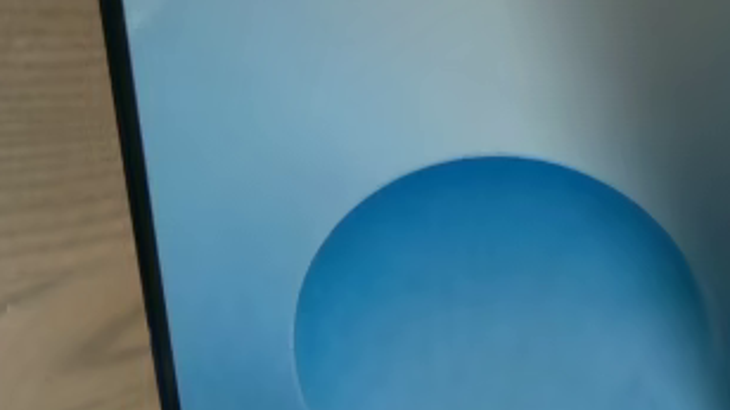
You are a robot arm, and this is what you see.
Estimate how far the spot at x=382, y=276 lies from the spot at x=366, y=361 in the physical scene. [cm]
0.9 centimeters
Can you tell how far the spot at x=596, y=408 is from the camera in cm?
7.3 centimeters
From this vantage point, how far off is the spot at x=122, y=392 in cm?
34.3 centimeters
What's the distance from my viewpoint to the spot at x=693, y=368 in cm?
7.0 centimeters
